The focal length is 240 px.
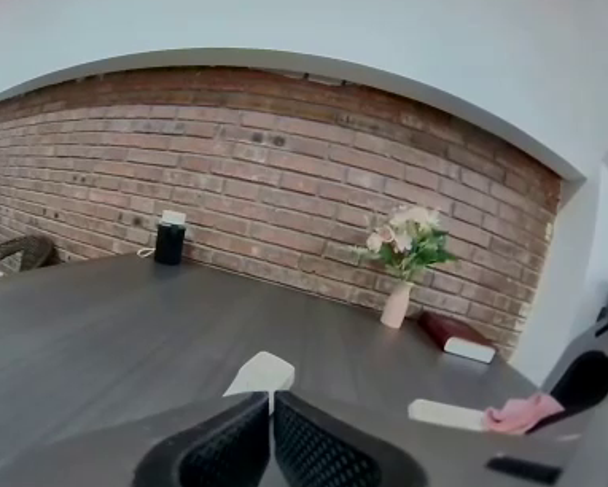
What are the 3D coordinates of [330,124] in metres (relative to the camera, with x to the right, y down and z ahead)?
(0.089, -0.375, 0.736)

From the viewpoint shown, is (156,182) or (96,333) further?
(156,182)

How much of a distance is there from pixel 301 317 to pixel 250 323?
147 millimetres

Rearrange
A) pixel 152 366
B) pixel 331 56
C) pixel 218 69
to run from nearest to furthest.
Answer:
pixel 152 366, pixel 331 56, pixel 218 69

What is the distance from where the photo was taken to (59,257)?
2.528ft

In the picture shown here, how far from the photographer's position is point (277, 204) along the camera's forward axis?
2.470ft

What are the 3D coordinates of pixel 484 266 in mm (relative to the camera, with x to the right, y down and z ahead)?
(628, 65, 748)

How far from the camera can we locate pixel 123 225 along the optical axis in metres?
0.763

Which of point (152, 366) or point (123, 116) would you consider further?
point (123, 116)

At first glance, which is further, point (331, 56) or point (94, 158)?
point (94, 158)

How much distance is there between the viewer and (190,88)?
2.409 ft

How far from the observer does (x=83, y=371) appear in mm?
167

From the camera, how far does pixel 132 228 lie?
763 mm

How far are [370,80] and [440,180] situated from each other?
0.374 meters

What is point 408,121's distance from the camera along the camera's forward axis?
72.9 centimetres

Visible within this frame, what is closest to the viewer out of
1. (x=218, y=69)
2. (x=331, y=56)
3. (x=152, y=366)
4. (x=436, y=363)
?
(x=152, y=366)

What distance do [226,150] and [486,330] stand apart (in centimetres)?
110.9

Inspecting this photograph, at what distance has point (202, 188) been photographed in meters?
0.754

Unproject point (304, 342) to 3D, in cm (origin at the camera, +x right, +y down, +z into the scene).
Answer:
(0.4, 17.9, 40.9)

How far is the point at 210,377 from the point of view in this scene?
24.4cm

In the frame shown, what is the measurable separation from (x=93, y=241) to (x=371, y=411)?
1.106 meters

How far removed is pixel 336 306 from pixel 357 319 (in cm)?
8.2

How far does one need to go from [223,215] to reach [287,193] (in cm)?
22.0
